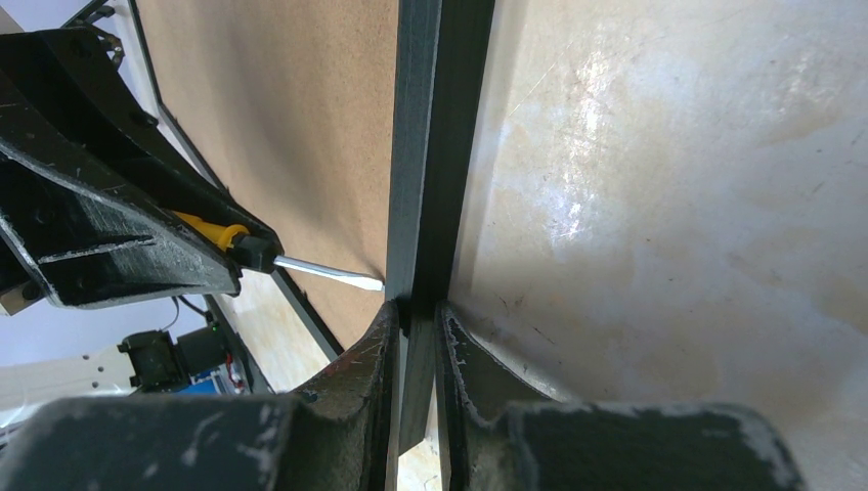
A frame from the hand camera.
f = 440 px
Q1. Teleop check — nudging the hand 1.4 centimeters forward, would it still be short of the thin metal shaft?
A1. yes

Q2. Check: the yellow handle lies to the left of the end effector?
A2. yes

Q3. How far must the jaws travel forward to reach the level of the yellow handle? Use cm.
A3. roughly 3.4 centimeters

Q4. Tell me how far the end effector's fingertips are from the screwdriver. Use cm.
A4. roughly 7.5 centimeters

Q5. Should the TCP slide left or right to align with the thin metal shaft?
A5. left

